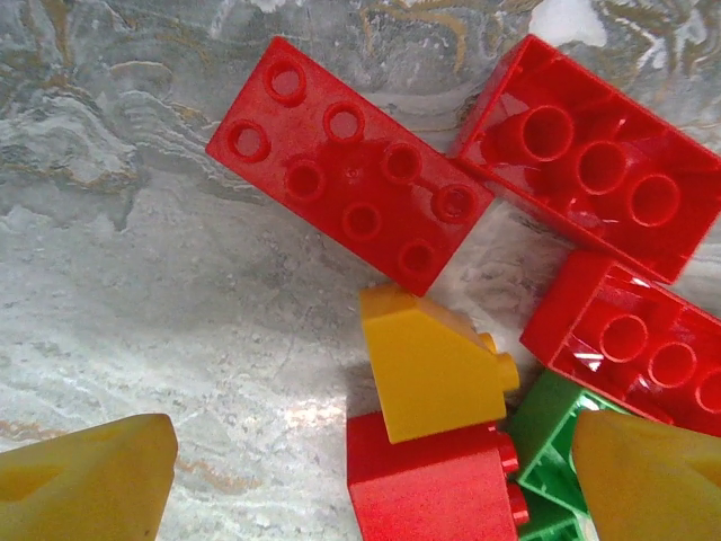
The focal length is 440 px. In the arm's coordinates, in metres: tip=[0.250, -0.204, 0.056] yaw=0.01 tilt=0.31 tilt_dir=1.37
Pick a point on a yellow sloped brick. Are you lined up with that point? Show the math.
Yellow sloped brick: pixel (434, 361)
Spot straight below the gripper: (363, 367)
Error right in the image: about 0.015 m
Error up in the image: about 0.012 m
Image right, in the arm's axes = (cos(yaw), sin(yaw)) = (cos(0.01), sin(0.01)) = (1.000, 0.010)
Image up, in the arm's axes = (-sin(yaw), cos(yaw)) = (-0.010, 1.000)
Move = error right * image right + error up * image up = 0.015 * (1.000, 0.010) + 0.012 * (-0.010, 1.000) = (0.015, 0.012) m
Target = tip + move = (0.250, -0.204) + (0.015, 0.012) = (0.265, -0.192) m
Distance to move = sqrt(0.015^2 + 0.012^2) = 0.019 m
Lined up (within 0.02 m)? 0.019 < 0.02, so yes
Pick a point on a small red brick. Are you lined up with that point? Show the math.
Small red brick: pixel (434, 490)
Spot straight below the gripper: (363, 367)
Error right in the image: about 0.016 m
Error up in the image: about -0.022 m
Image right, in the arm's axes = (cos(yaw), sin(yaw)) = (cos(0.01), sin(0.01)) = (1.000, 0.010)
Image up, in the arm's axes = (-sin(yaw), cos(yaw)) = (-0.010, 1.000)
Move = error right * image right + error up * image up = 0.016 * (1.000, 0.010) + (-0.022) * (-0.010, 1.000) = (0.016, -0.022) m
Target = tip + move = (0.250, -0.204) + (0.016, -0.022) = (0.266, -0.226) m
Distance to move = sqrt(0.016^2 + (-0.022)^2) = 0.027 m
Lined up (within 0.02 m)? 0.027 >= 0.02, so no
